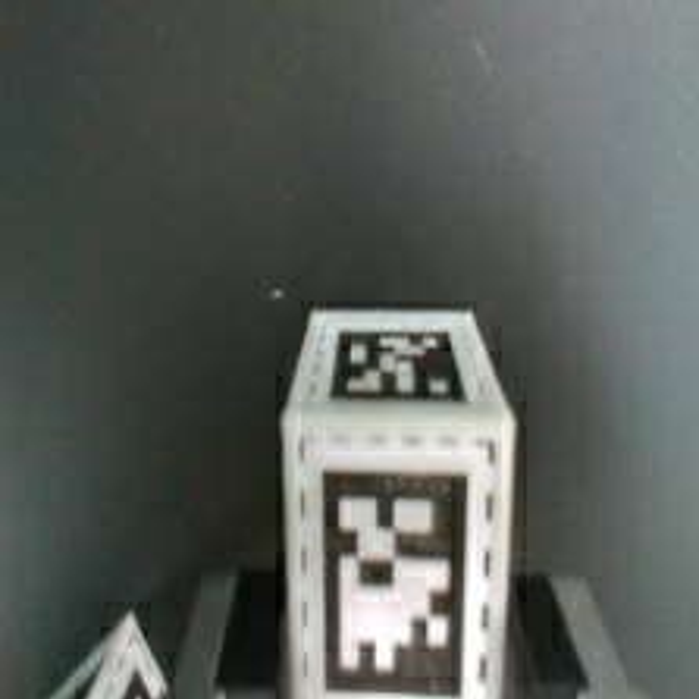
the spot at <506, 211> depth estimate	9.1 centimeters
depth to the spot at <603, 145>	8.9 centimeters
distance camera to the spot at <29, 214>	9.6 centimeters
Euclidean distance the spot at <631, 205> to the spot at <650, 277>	0.9 centimeters
